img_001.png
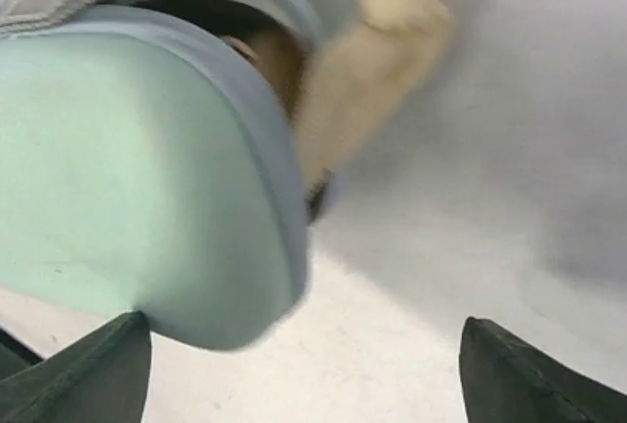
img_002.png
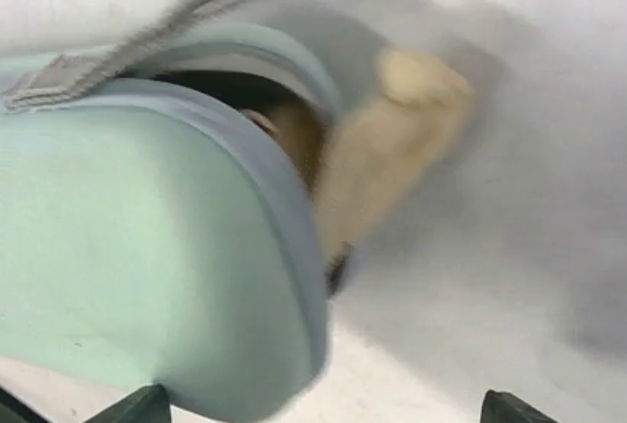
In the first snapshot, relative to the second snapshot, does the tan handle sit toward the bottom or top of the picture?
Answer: top
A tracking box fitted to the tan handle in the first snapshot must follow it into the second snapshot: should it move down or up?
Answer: down
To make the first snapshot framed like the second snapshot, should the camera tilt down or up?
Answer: up
